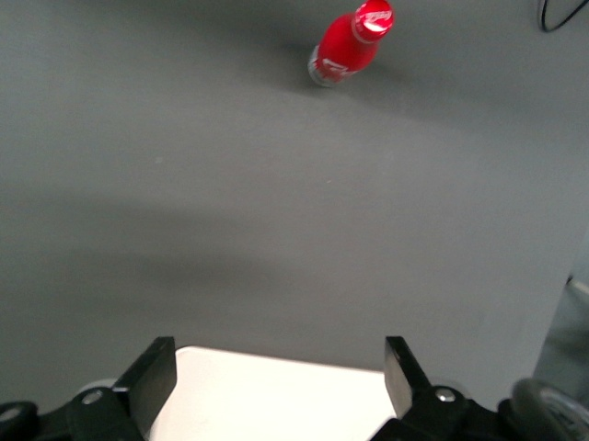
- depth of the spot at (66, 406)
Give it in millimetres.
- 94 mm
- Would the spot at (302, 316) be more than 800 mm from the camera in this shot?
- no
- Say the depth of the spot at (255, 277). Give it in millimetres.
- 489 mm
